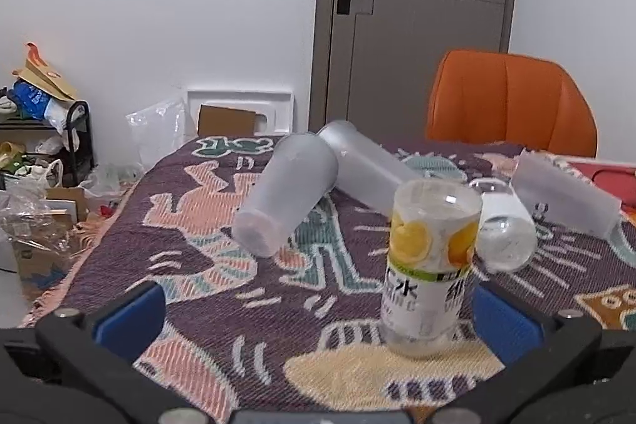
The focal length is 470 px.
[request] In the frame, which way do you look from the lemon-printed cup to find the patterned cloth @ column 281, row 330: down or up? Format: JSON
[reply] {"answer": "down"}
[request] Which horizontal direction does the patterned cloth @ column 281, row 330 take toward the lemon-printed cup in this image, right or left? Format: JSON
[reply] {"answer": "right"}
[request] Is the lemon-printed cup too wide for the fingers, given they open to 10 centimeters? Format: JSON
[reply] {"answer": false}
